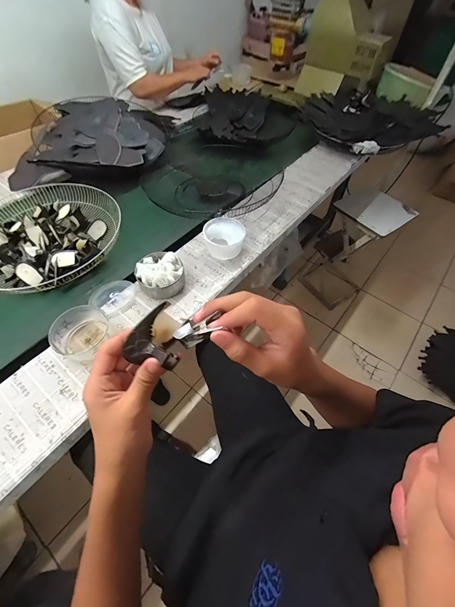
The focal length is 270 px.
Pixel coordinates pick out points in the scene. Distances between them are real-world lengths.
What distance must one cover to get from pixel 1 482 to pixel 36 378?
18.4cm

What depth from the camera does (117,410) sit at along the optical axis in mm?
258

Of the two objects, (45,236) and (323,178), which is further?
(323,178)

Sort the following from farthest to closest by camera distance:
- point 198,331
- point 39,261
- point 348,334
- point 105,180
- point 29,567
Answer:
point 348,334 > point 29,567 > point 105,180 > point 39,261 > point 198,331

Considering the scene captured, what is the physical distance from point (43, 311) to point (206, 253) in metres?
0.462

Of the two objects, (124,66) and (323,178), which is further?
(124,66)

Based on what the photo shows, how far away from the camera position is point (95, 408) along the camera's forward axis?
25.8 centimetres

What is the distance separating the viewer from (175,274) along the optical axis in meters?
0.680

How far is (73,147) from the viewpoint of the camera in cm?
94.6

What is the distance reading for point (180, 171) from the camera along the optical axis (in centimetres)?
110.6

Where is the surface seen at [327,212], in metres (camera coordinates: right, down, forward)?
(0.742, -0.676, 2.002)

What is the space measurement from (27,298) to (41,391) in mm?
286

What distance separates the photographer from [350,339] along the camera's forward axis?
165.0 cm

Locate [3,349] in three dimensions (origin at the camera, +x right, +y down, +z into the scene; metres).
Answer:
(-0.548, 0.113, 0.660)

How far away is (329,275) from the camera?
193.6cm

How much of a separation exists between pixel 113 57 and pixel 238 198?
0.964 meters

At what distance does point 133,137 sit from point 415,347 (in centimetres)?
177.0

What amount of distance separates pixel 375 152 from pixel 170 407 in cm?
150.2

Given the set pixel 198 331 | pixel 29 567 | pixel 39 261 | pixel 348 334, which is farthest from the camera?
pixel 348 334

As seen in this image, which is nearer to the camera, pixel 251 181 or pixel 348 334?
pixel 251 181

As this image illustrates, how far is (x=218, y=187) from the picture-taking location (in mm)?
963

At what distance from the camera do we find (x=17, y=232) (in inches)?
30.94

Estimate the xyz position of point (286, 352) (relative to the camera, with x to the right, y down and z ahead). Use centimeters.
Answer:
(5.3, 4.4, 24.3)
